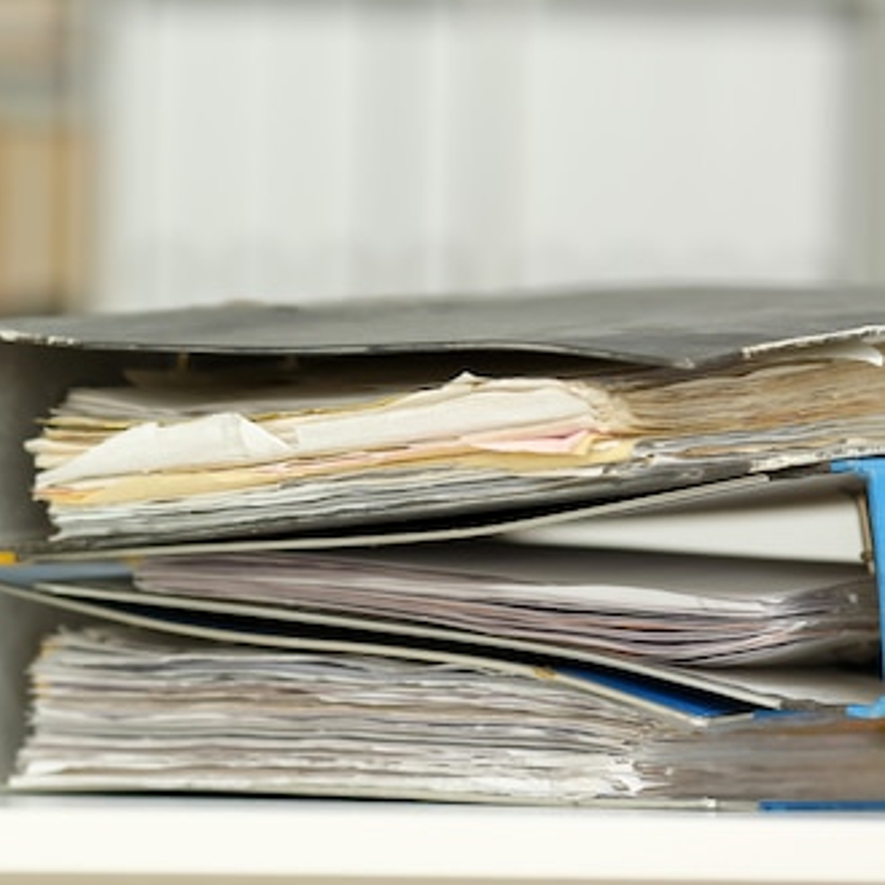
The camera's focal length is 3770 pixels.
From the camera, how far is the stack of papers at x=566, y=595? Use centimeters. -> The camera is 99.8 cm from the stack of papers at x=566, y=595.
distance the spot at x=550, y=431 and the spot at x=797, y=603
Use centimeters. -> It's about 8.4 cm.
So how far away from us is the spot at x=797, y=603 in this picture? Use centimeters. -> I'd say 99.9 cm.
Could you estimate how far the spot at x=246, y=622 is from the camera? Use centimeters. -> Maybe 102.2 cm.
